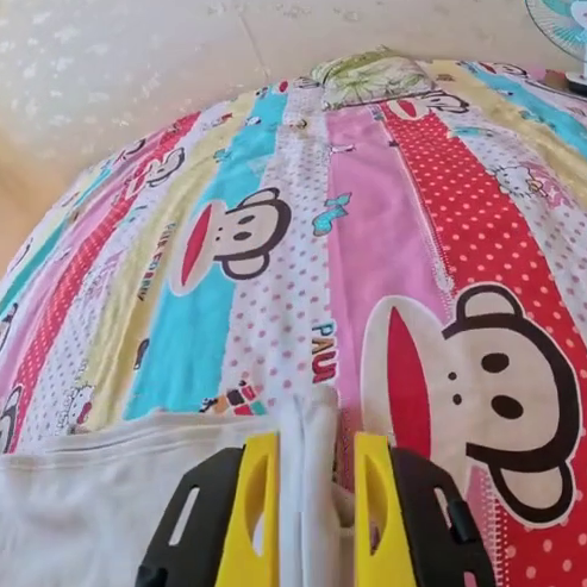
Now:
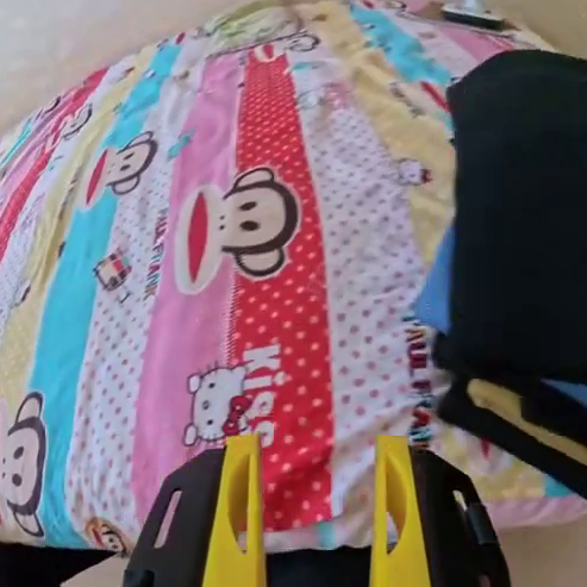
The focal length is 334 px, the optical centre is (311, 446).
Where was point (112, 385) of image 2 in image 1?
out of view
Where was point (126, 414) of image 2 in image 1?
out of view
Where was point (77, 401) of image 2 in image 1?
out of view
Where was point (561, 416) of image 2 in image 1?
out of view
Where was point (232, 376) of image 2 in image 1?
out of view
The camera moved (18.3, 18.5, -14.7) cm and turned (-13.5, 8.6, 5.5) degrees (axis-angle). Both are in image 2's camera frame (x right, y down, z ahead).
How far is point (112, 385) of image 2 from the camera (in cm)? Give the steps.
Same point in image 1: out of view, so can't triangulate
Estimated depth: about 37.2 cm
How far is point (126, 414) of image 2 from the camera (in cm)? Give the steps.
Same point in image 1: out of view, so can't triangulate
Estimated depth: about 35.9 cm
